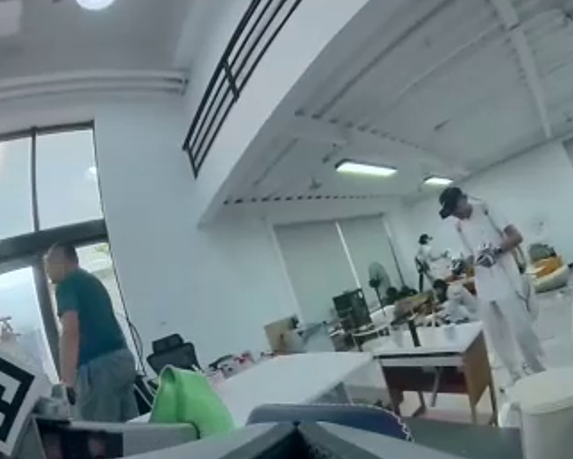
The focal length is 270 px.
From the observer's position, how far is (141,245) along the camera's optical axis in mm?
3381

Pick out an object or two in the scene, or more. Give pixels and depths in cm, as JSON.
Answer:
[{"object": "cloth", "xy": [184, 404], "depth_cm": 20.1}]

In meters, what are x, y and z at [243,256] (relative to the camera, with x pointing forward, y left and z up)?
(4.062, 0.649, -0.395)

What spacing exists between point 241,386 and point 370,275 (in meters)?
4.61

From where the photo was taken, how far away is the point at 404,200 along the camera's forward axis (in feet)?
20.34

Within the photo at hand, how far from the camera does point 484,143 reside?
170.26 inches

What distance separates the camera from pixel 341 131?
2.99 meters

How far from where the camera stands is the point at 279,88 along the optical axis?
2.03m

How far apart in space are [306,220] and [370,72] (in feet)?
9.66

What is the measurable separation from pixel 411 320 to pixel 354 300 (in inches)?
113.61

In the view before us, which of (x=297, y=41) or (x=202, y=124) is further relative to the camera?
(x=202, y=124)

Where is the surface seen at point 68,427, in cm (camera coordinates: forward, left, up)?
(13.1, 16.2, -13.3)

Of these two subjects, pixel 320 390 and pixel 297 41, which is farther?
pixel 297 41

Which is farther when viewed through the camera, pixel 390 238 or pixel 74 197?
pixel 390 238

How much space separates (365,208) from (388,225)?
2.241 ft

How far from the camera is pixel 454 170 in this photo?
4.91 m

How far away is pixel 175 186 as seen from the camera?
3894 millimetres

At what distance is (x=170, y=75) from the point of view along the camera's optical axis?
399.2 centimetres
